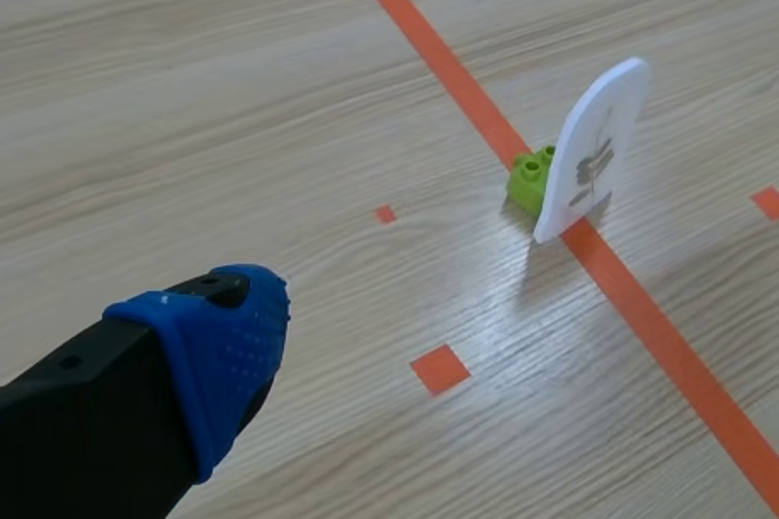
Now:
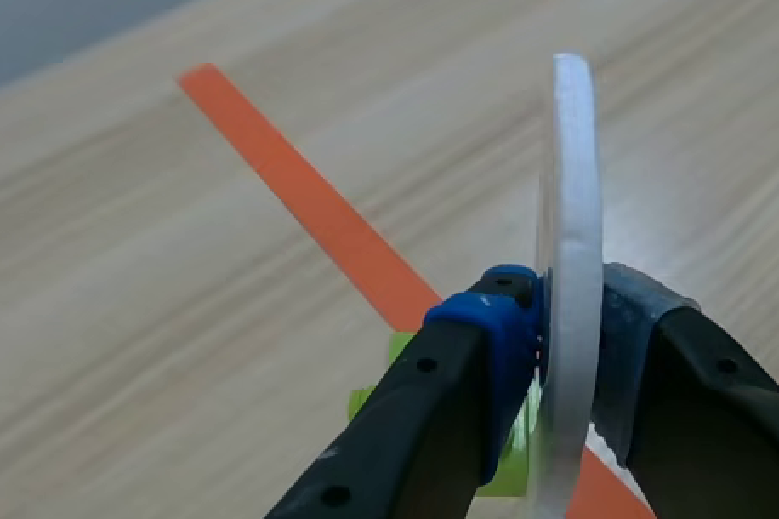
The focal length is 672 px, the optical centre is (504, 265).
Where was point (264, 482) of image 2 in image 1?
[389, 177]
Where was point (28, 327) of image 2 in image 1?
[240, 68]
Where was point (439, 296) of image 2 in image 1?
[500, 113]
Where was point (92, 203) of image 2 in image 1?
[278, 6]
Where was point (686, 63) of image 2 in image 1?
[673, 19]
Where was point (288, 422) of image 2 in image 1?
[404, 153]
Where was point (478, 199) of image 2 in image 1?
[529, 65]
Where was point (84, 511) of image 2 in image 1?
[284, 169]
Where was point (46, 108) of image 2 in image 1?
out of view
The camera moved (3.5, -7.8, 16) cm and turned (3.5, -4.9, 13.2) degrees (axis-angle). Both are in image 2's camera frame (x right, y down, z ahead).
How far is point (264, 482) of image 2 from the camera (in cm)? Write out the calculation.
In image 1: (389, 177)
Lens distortion: small
Without the rotation = (389, 177) rotated by (-3.5, 4.9, -13.2) degrees = (435, 240)
Parallax in y = 240 - 482 = -242 px
Pixels from centre = 240 - 265 = -25 px
Depth = (focal length · move down - pixels from centre · move ahead) / parallax = (672 · (-7.8) - (-25) · 16) / (-242) = (-5241.6 - (-400)) / (-242) = -4841.6 / (-242) = 20.0 cm
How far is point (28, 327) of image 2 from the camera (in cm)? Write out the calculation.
In image 1: (240, 68)
Lens distortion: small
Without the rotation = (240, 68) rotated by (-3.5, 4.9, -13.2) degrees = (276, 173)
Parallax in x = 276 - 28 = 248 px
Pixels from centre = 276 - 504 = -228 px
Depth = (focal length · move right - pixels from centre · move ahead) / parallax = (672 · 3.5 - (-228) · 16) / 248 = (2352 - (-3648)) / 248 = 6000 / 248 = 24.2 cm
